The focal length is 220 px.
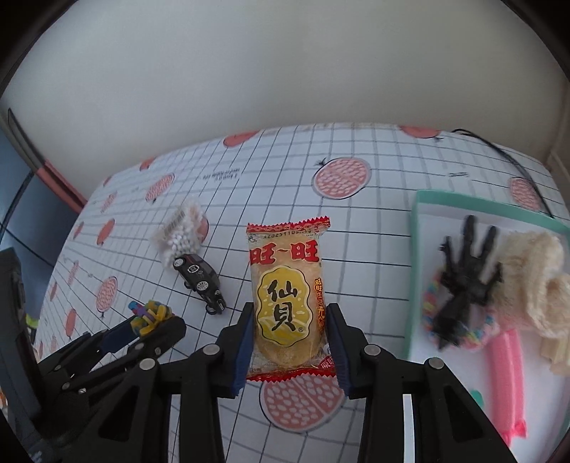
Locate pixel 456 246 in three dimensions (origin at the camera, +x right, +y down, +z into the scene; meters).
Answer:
(0.144, -0.004, 0.149)

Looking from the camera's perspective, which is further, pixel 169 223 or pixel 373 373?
pixel 169 223

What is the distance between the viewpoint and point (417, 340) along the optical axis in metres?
0.13

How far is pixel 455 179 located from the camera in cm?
18.7

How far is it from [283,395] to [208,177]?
0.984 ft

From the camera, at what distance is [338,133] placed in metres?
0.27

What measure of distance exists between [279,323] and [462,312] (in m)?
0.11

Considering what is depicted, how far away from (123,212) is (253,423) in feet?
1.47

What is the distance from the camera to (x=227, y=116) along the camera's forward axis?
0.39 meters

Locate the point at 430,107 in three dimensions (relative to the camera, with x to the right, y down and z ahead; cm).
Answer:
(24.3, -24.7, 25.6)

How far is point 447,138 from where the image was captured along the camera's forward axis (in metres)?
0.22

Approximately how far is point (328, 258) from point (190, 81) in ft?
1.47

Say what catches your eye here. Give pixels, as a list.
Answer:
- teal-rimmed box (413, 267)
- black cable (506, 156)

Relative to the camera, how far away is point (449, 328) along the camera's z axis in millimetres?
101

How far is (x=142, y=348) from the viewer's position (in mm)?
101

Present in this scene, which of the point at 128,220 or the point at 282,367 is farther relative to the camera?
the point at 128,220

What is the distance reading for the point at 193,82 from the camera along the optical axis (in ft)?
1.04

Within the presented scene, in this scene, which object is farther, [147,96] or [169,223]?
[147,96]
